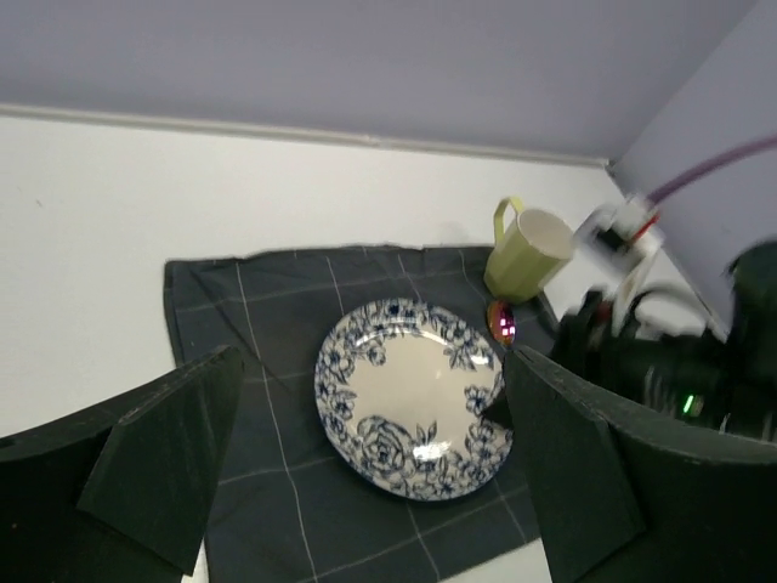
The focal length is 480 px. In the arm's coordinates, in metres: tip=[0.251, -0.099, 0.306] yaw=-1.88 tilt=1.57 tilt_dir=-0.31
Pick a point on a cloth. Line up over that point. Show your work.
Cloth: pixel (295, 516)
Spot straight below the gripper: (268, 544)
Offset right in the image ≈ 0.018 m
Offset up in the image ≈ 0.022 m
Image right, in the arm's axes = (cos(yaw), sin(yaw)) = (cos(-1.88), sin(-1.88)) = (-0.304, -0.953)
Image up, in the arm's axes = (-sin(yaw), cos(yaw)) = (0.953, -0.304)
Move = offset right · image right + offset up · image up = 0.018 · (-0.304, -0.953) + 0.022 · (0.953, -0.304) = (0.015, -0.024) m
Target = tip + move = (0.251, -0.099) + (0.015, -0.024) = (0.266, -0.123) m
Distance to move = √(0.015² + (-0.024)²) = 0.028 m
Lined up already (within 0.02 m)? 0.028 ≥ 0.02, so no
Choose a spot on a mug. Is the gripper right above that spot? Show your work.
Mug: pixel (536, 245)
Spot straight below the gripper: (268, 544)
Offset right in the image ≈ 0.243 m
Offset up in the image ≈ 0.305 m
Image right, in the arm's axes = (cos(yaw), sin(yaw)) = (cos(-1.88), sin(-1.88)) = (-0.304, -0.953)
Image up, in the arm's axes = (-sin(yaw), cos(yaw)) = (0.953, -0.304)
Move = offset right · image right + offset up · image up = 0.243 · (-0.304, -0.953) + 0.305 · (0.953, -0.304) = (0.217, -0.324) m
Target = tip + move = (0.251, -0.099) + (0.217, -0.324) = (0.468, -0.423) m
Distance to move = √(0.217² + (-0.324)²) = 0.390 m
Lined up (within 0.02 m)? 0.390 ≥ 0.02, so no
